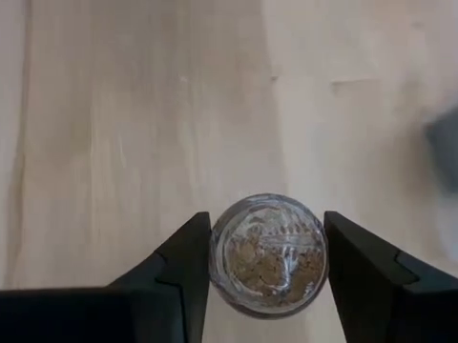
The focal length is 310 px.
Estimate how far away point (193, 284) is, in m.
0.073
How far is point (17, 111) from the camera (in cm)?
22.8
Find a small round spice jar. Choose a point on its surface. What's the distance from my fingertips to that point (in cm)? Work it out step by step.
Where the fingertips would meet: pixel (269, 225), depth ≈ 10.9 cm
Small round spice jar: pixel (268, 252), depth ≈ 8.7 cm
Ahead = object depth - fingertip depth = 8.7 - 10.9 = -2.2 cm
Right of the fingertips ≈ -0.2 cm
Down from the fingertips ≈ 0.4 cm
Distance = √(ahead² + right² + down²) = √((-2.2)² + (-0.2)² + 0.4²) = 2.2 cm
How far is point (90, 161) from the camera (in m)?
0.223
